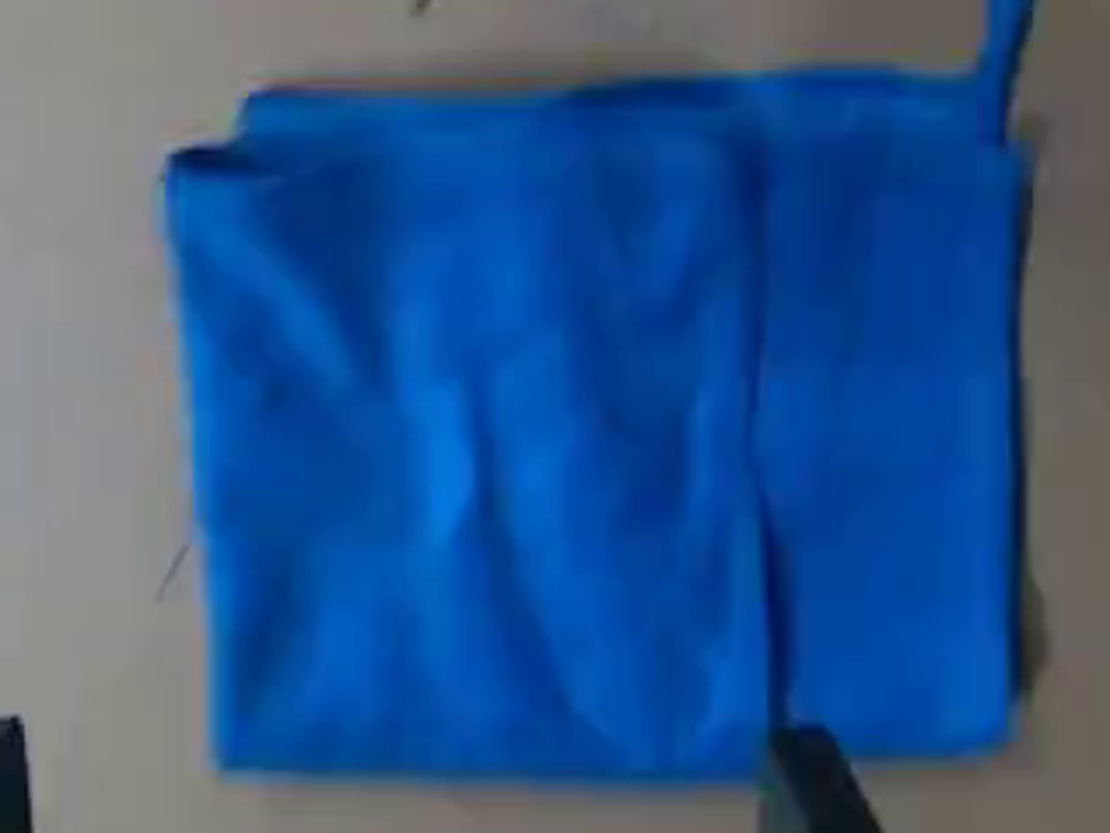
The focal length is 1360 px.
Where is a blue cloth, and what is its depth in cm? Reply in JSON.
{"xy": [600, 397], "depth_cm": 27.4}
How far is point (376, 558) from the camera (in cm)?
28.3
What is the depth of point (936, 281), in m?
0.277
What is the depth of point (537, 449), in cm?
27.7
